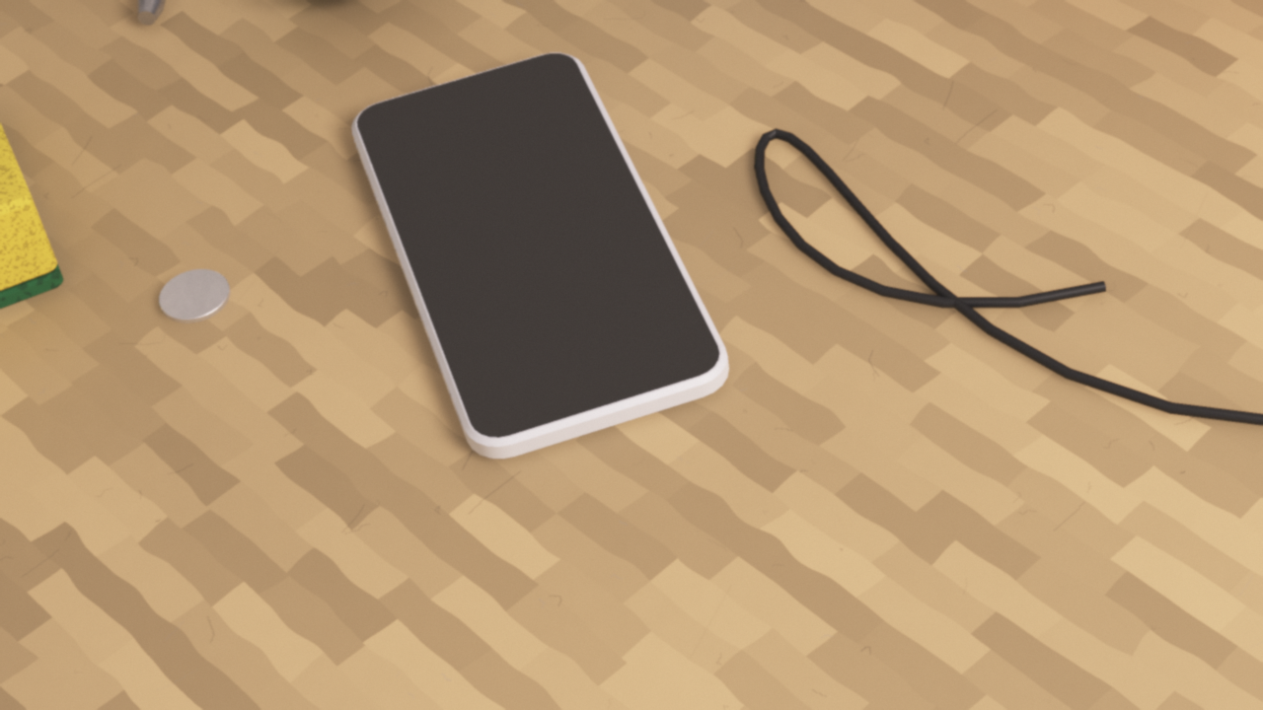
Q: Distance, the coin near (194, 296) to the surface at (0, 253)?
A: Roughly 5.9 centimetres
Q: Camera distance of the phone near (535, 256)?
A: Roughly 72.1 centimetres
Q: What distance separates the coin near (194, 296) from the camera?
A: Roughly 73.5 centimetres
